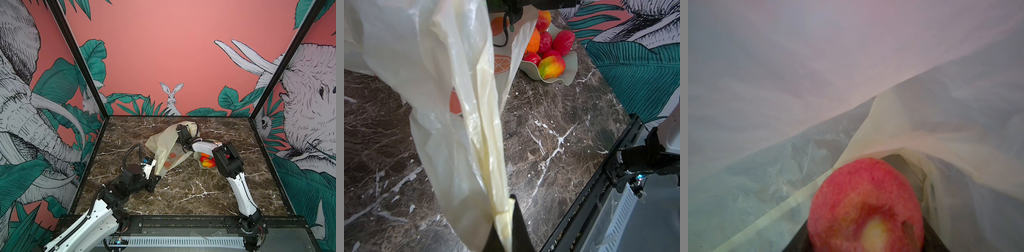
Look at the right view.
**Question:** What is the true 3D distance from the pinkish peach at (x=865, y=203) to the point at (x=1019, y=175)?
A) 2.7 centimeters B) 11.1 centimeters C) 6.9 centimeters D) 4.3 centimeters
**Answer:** B

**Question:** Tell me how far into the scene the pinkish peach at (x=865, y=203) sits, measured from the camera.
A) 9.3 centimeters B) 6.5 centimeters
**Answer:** B

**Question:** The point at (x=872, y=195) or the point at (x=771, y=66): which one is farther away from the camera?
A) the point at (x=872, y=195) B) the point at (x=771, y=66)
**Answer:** B

